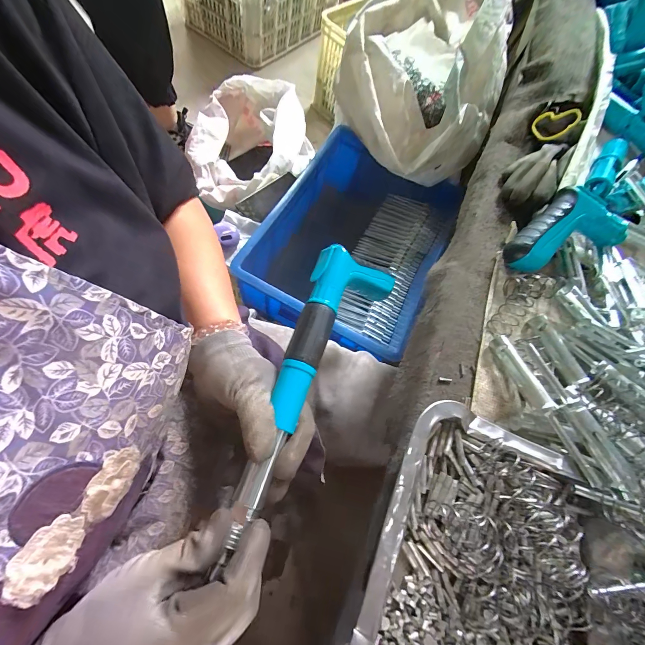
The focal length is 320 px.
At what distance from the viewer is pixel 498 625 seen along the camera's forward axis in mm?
227

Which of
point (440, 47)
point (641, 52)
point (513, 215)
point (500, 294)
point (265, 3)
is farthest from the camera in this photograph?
point (265, 3)

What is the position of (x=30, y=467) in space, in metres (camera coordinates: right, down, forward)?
(-0.143, 0.071, 0.155)

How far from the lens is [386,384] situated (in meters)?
0.40

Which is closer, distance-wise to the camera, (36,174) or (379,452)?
(36,174)

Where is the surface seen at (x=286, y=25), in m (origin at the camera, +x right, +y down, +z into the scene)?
(-0.128, -1.054, 1.100)

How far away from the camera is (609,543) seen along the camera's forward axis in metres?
0.24

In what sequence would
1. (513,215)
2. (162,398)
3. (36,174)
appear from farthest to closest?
(513,215), (162,398), (36,174)

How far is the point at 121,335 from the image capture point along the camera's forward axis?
18.4cm

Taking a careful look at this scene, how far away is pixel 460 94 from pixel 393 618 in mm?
683

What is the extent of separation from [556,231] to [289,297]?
0.34 metres

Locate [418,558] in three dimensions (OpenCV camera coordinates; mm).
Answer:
(70, 172, 234)

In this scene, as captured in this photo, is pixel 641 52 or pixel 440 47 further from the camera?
pixel 440 47

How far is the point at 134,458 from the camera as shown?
199mm

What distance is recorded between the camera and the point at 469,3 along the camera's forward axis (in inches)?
24.89

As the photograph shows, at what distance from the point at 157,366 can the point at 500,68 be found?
0.68m

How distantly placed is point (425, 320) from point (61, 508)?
0.32 m

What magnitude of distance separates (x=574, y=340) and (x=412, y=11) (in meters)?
0.66

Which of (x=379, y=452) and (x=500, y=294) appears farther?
(x=379, y=452)

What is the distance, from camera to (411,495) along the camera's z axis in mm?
227

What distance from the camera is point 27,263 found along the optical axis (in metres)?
0.15

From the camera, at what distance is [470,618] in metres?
0.23

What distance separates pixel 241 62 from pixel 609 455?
149.9cm
